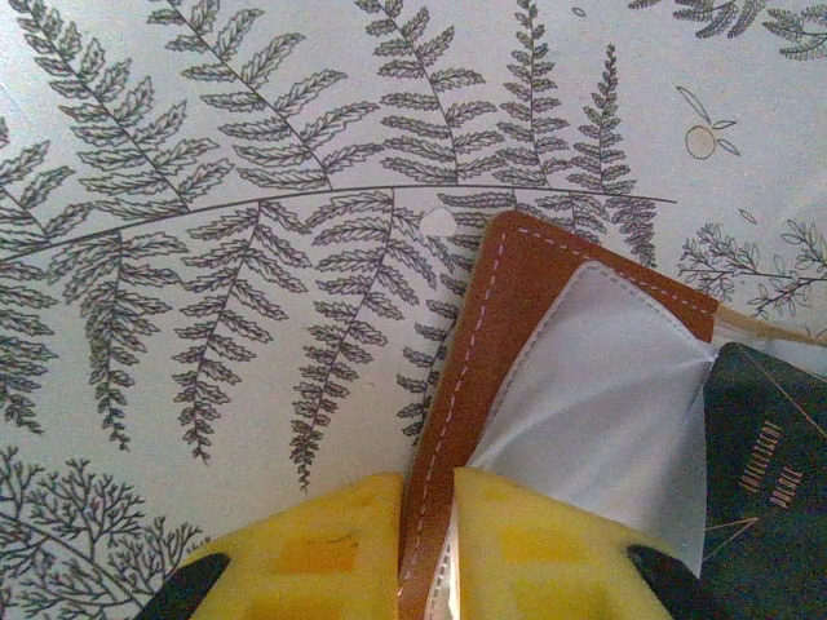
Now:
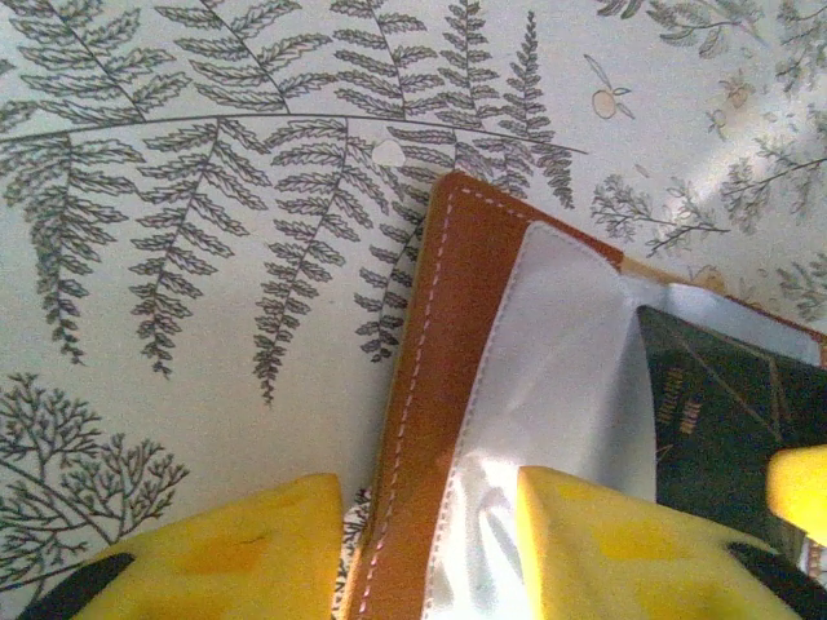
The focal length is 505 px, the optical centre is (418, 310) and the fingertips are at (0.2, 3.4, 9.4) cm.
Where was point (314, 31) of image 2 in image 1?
[360, 100]
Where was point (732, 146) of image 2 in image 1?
out of view
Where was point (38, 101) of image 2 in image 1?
[93, 202]
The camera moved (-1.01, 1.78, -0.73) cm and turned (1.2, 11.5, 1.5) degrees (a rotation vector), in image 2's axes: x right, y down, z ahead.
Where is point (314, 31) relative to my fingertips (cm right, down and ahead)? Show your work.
In image 1: (360, 100)
Lens distortion: small
Corrected for the turn = (360, 100) rotated by (-1.2, -11.5, -1.5) degrees = (249, 106)
Disparity in y = 106 − 31 = 75 px
Pixels from centre = 106 − 310 = -204 px
Depth = (focal length × move down − pixels from centre × move ahead) / disparity = (505 × 1.78 − (-204) × (-0.73)) / 75 = (898.9 − 148.92) / 75 = 749.98 / 75 = 10.0 cm
Right of the camera = (x − centre x) × depth / focal length = (314 − 418) × 10.0 / 505 = -2.1 cm
Down from the camera = (y − centre y) × depth / focal length = (31 − 310) × 10.0 / 505 = -5.5 cm
Offset = (right, down, depth) − fingertips = (-2.1, -5.5, 10.0) − (0.2, 3.4, 9.4) = (-2.3, -8.9, 0.6) cm
If I closed now, would that point be between the fingertips? no
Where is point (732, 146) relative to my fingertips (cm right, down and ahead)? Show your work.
In image 1: out of view, so can't triangulate
Depth by eye ≈ 16.1 cm
Right of the camera = (x − centre x) × depth / focal length = (732 − 418) × 16.1 / 505 = 10.0 cm
Down from the camera = (y − centre y) × depth / focal length = (146 − 310) × 16.1 / 505 = -5.2 cm
Offset = (right, down, depth) − fingertips = (10.0, -5.2, 16.1) − (0.2, 3.4, 9.4) = (9.8, -8.6, 6.7) cm
If I closed now, would that point be between the fingertips? no
